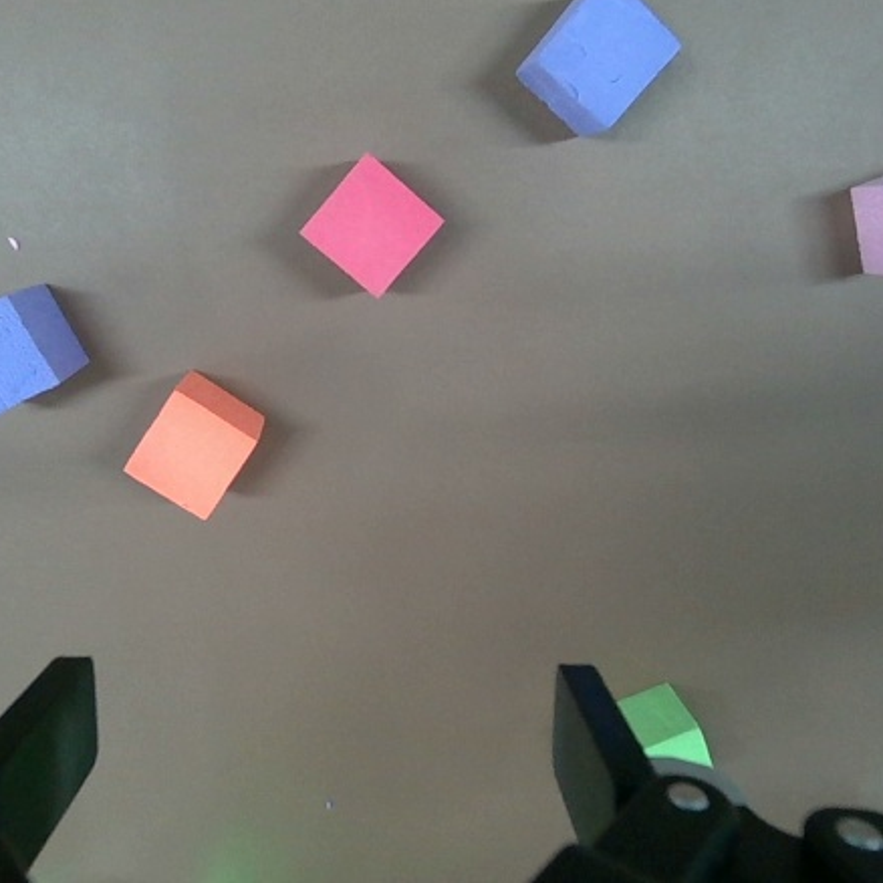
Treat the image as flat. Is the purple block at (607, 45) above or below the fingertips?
The purple block at (607, 45) appears above the fingertips in the image.
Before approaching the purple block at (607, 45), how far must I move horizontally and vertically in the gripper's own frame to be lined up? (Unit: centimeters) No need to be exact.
It's 14 centimeters to the right and 24 centimeters up.
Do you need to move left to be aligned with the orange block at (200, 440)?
yep
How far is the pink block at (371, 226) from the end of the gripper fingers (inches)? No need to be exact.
Approximately 13 inches.
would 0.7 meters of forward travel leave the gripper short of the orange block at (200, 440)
nope
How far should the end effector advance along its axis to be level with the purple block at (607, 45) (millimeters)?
That'd be 287 millimeters.
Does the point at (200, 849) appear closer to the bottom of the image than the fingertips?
Yep.
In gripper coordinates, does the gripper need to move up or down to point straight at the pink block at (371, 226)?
For pointing at the pink block at (371, 226), the required vertical shift in the end effector's frame is up.
